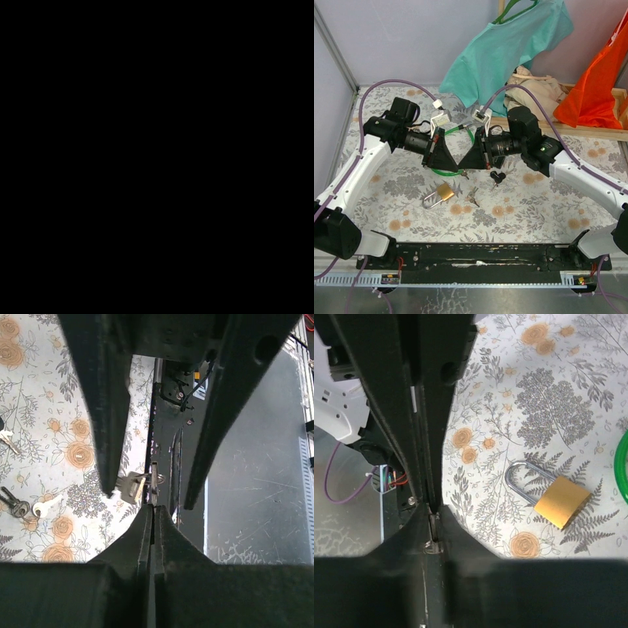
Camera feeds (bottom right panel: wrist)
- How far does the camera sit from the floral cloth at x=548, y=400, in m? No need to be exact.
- That's 0.45 m.
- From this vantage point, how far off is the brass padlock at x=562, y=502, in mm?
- Roughly 367 mm.
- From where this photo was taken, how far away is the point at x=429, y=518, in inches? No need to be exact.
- It's about 5 in away.
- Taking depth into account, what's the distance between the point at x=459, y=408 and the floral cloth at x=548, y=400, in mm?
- Somewhere around 162 mm.
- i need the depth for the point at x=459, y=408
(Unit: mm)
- I'd say 532 mm.
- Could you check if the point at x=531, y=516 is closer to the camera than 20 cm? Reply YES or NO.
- NO.
